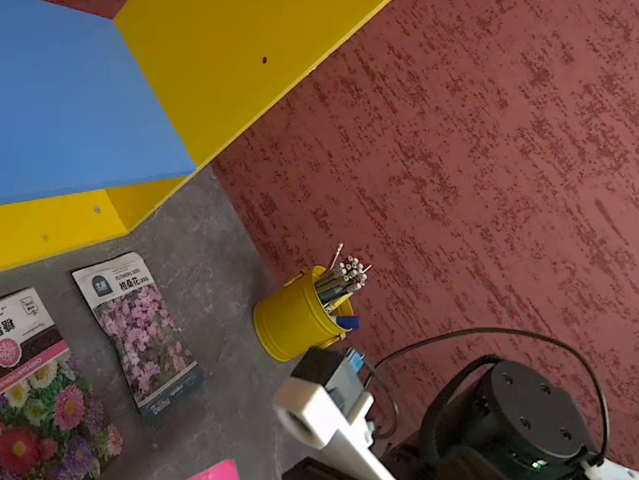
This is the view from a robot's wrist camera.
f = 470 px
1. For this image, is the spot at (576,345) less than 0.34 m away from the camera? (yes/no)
No
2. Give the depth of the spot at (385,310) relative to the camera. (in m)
0.84 m
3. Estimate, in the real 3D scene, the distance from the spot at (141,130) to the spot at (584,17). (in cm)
59 cm
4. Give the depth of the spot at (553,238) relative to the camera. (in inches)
29 in
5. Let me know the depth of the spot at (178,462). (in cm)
48 cm
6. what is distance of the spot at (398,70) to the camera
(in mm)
767 mm
